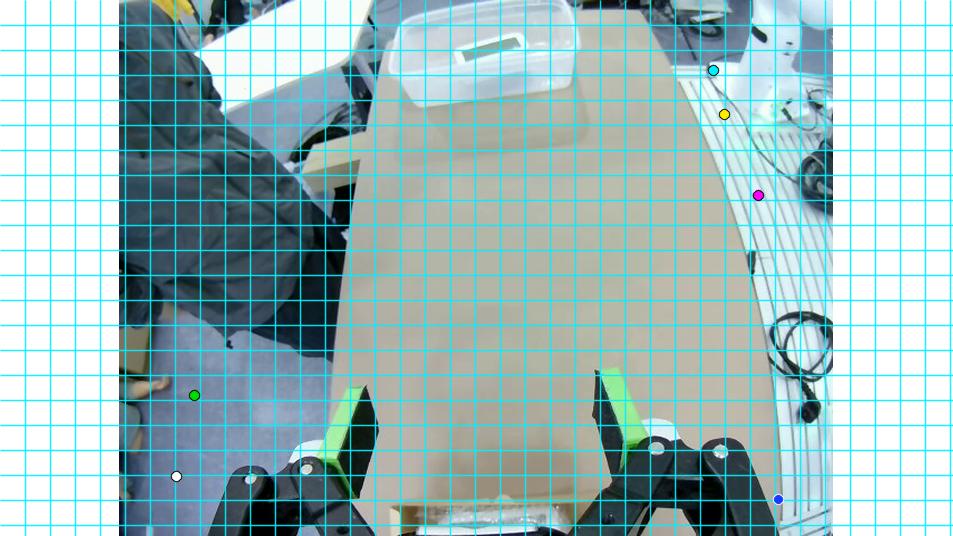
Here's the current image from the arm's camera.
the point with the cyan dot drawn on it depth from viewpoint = 81 cm
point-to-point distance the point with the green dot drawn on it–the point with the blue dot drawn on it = 224 cm
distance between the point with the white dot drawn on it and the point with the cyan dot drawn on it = 271 cm
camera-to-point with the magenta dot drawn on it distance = 66 cm
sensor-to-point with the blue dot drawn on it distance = 36 cm
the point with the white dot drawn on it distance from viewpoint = 146 cm
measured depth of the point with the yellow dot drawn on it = 76 cm
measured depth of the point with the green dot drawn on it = 162 cm
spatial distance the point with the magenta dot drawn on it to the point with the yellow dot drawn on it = 23 cm
